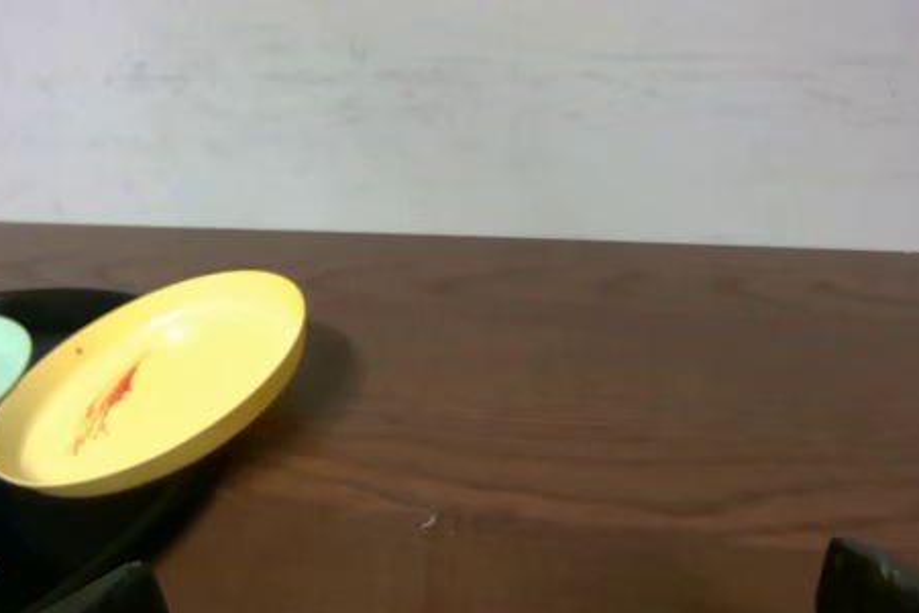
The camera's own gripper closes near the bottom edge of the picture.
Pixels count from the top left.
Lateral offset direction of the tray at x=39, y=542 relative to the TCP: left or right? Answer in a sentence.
To grasp the tray at x=39, y=542, the jaws have to slide left.
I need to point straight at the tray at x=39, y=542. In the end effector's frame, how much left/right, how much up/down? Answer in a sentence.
In the gripper frame, pointing the fingers straight at the tray at x=39, y=542 calls for a shift of 20.1 cm to the left and 13.0 cm down.
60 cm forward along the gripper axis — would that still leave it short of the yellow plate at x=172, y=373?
no
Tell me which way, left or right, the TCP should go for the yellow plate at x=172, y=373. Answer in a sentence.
The yellow plate at x=172, y=373 lies to the gripper's left.
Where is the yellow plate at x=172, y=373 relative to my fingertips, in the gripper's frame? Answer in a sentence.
In the end effector's own frame, reaching the yellow plate at x=172, y=373 takes a move of 17.9 cm to the left, 9.6 cm down and 28.0 cm forward.
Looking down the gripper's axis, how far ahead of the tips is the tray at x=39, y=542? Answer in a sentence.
The tray at x=39, y=542 lies ahead of the gripper tips, along the gripper axis, by 16.9 cm.
